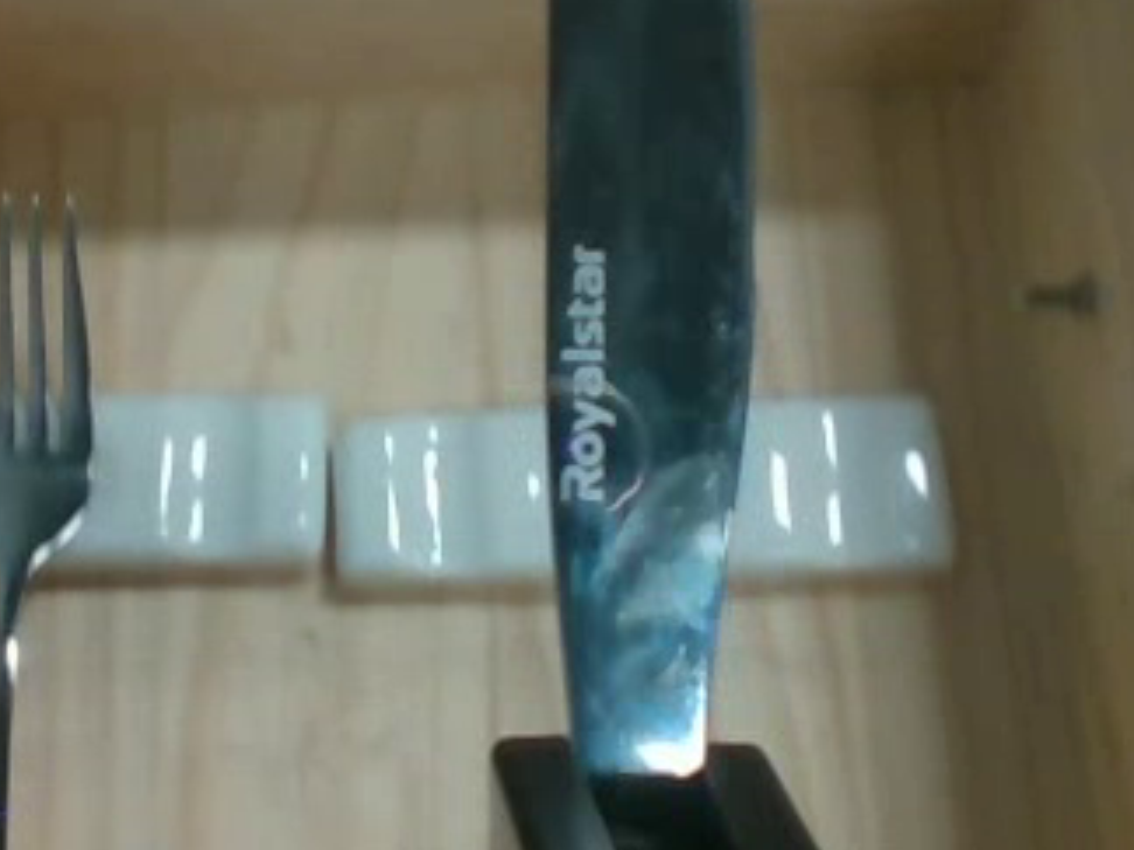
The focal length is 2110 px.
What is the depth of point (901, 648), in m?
0.399
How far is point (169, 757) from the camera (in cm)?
40.1
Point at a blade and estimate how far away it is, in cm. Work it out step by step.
Pixel: (645, 306)
Opposite edges: (547, 208), (750, 208)
Apparent size = 750 - 547 = 203 px
Real size: about 1.6 cm
Distance = focal length * real size / apparent size = 2110 * 1.6 / 203 = 16.6 cm
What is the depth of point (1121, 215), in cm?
36.1
